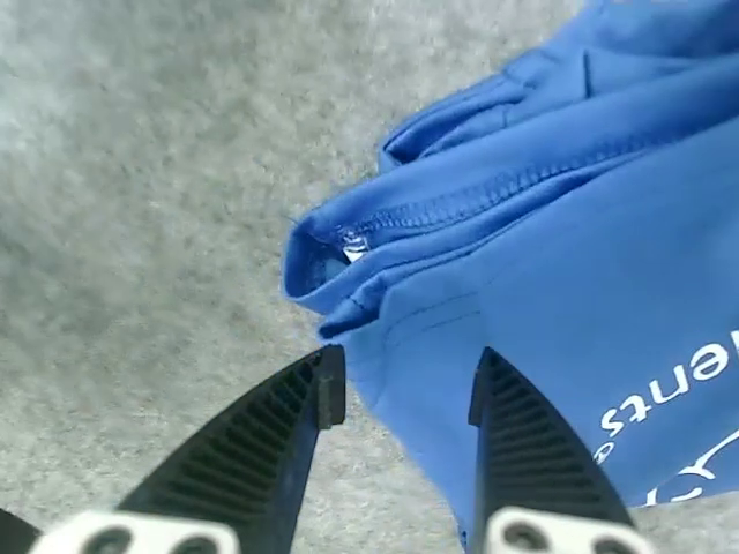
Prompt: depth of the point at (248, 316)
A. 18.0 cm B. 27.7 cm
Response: A

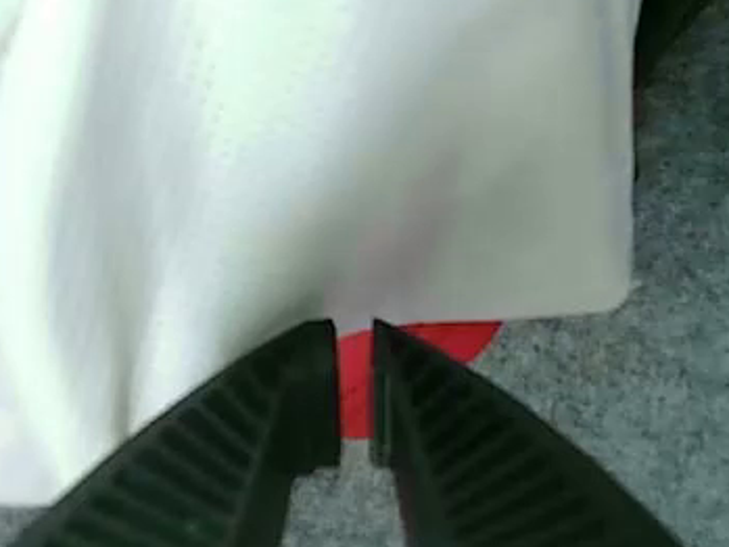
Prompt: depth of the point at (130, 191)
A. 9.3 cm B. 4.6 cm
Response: A

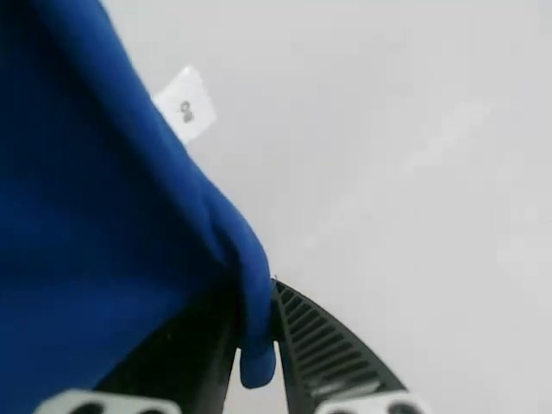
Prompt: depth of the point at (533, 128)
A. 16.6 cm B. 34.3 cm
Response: B

